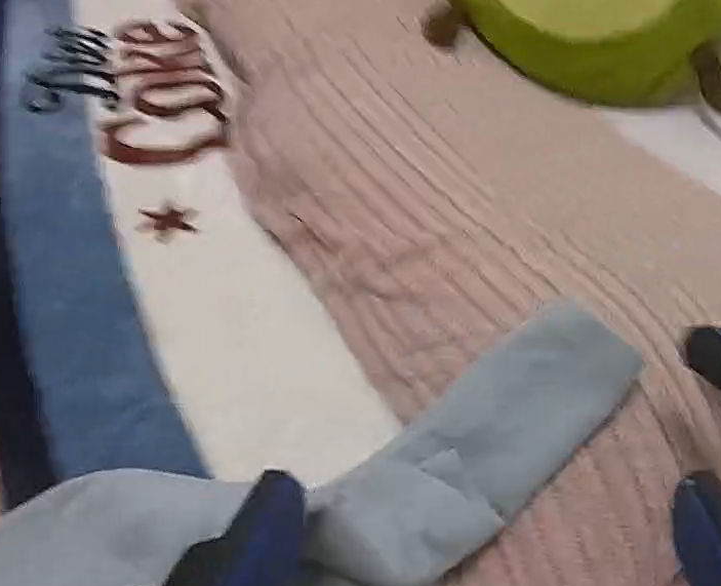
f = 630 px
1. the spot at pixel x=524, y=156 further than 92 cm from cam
No
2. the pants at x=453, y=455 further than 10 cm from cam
Yes
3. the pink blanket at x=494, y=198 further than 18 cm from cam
Yes
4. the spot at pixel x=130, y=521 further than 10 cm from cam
Yes
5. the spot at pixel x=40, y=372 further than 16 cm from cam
Yes
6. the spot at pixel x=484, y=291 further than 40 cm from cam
No
